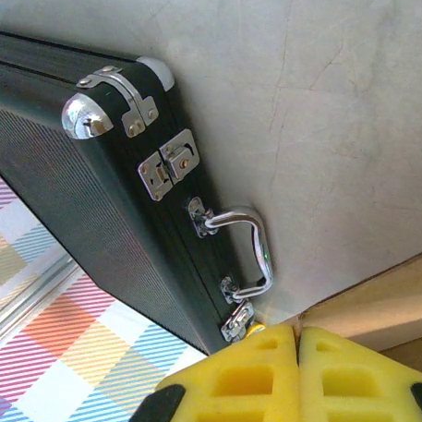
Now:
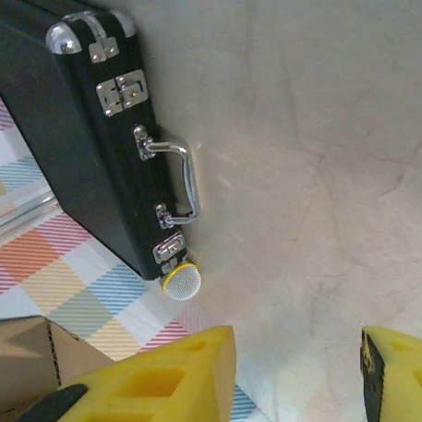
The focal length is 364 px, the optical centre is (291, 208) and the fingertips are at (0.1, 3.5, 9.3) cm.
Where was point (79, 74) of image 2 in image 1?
[114, 157]
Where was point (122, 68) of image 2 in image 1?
[165, 134]
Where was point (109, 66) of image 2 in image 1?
[149, 136]
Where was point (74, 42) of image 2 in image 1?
[101, 117]
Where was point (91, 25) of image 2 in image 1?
[120, 87]
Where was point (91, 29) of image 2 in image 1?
[121, 92]
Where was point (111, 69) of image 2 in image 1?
[152, 139]
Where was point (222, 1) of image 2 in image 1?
[327, 19]
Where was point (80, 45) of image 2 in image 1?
[110, 119]
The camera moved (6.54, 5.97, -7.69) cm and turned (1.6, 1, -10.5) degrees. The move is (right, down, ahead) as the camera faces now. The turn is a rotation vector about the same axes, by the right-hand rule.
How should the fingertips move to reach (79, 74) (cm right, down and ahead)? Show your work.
In image 1: (114, 157)
Lens distortion: small
Corrected for the turn = (114, 157) rotated by (-1.6, -1, 10.5) degrees = (118, 135)
Disparity in y = 135 − 74 = 61 px
Pixels from centre = 135 − 208 = -73 px
Depth = (focal length × move down − pixels from centre × move ahead) ÷ disparity = (364 × 5.97 − (-73) × (-7.69)) ÷ 61 = (2173.08 − 561.37) ÷ 61 = 1611.71 ÷ 61 = 26.4 cm
Right of the camera = (x − centre x) × depth ÷ focal length = (79 − 291) × 26.4 ÷ 364 = -15.4 cm
Down from the camera = (y − centre y) × depth ÷ focal length = (74 − 208) × 26.4 ÷ 364 = -9.7 cm
From the fingertips = (right, down, depth) − fingertips = (-15.4, -9.7, 26.4) − (0.1, 3.5, 9.3) = (-15.5, -13.2, 17.1) cm
Between the fingers? no
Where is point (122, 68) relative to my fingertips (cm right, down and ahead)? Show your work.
In image 1: (165, 134)
Lens distortion: small
Corrected for the turn = (165, 134) rotated by (-1.6, -1, 10.5) degrees = (173, 122)
Disparity in y = 122 − 68 = 54 px
Pixels from centre = 122 − 208 = -86 px
Depth = (focal length × move down − pixels from centre × move ahead) ÷ disparity = (364 × 5.97 − (-86) × (-7.69)) ÷ 54 = (2173.08 − 661.34) ÷ 54 = 1511.74 ÷ 54 = 28.0 cm
Right of the camera = (x − centre x) × depth ÷ focal length = (122 − 291) × 28.0 ÷ 364 = -13.0 cm
Down from the camera = (y − centre y) × depth ÷ focal length = (68 − 208) × 28.0 ÷ 364 = -10.8 cm
From the fingertips = (right, down, depth) − fingertips = (-13.0, -10.8, 28.0) − (0.1, 3.5, 9.3) = (-13.1, -14.3, 18.7) cm
Between the fingers? no
